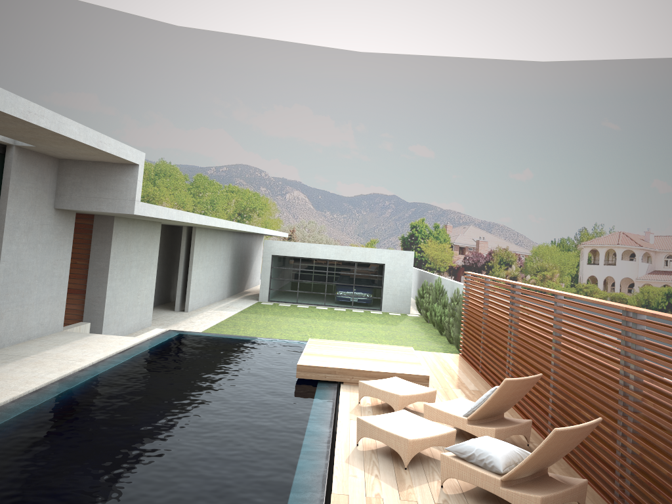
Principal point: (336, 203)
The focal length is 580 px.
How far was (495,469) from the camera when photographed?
4826mm

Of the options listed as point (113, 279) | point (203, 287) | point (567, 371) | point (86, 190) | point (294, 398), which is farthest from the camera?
point (203, 287)

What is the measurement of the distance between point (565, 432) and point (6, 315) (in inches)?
341

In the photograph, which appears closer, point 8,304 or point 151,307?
point 8,304

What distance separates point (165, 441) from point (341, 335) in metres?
12.2

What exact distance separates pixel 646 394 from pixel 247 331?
43.9ft

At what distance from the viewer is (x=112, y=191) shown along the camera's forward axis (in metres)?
10.6

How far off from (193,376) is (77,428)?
2.66m

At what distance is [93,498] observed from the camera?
14.6 feet

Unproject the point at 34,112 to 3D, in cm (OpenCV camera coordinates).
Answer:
(-370, -111, 712)

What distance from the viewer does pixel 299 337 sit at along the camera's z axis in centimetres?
1659

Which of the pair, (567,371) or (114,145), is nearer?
(567,371)

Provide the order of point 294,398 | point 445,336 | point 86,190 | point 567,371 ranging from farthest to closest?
1. point 445,336
2. point 86,190
3. point 294,398
4. point 567,371

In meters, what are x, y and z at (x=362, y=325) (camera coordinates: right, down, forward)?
(0.94, 4.33, 20.59)

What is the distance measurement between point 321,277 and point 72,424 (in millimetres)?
20296

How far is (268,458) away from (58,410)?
104 inches

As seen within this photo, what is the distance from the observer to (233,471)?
518 cm

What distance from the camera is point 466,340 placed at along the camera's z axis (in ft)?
38.4

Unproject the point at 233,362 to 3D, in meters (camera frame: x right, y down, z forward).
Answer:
(-1.72, 2.67, 9.71)

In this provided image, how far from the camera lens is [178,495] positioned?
4621mm

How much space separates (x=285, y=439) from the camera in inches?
241

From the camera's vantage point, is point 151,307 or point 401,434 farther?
point 151,307

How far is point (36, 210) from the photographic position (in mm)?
10071
